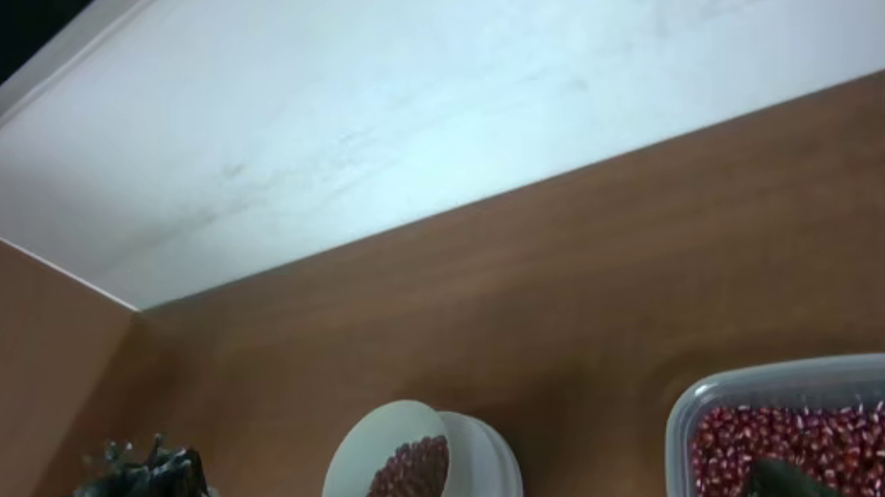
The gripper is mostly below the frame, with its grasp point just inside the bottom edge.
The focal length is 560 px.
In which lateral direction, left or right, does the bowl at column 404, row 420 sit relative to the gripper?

left

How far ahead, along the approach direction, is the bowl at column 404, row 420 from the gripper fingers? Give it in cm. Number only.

29.1

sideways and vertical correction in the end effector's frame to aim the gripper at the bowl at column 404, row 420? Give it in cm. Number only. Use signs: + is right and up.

-6.5, -22.4

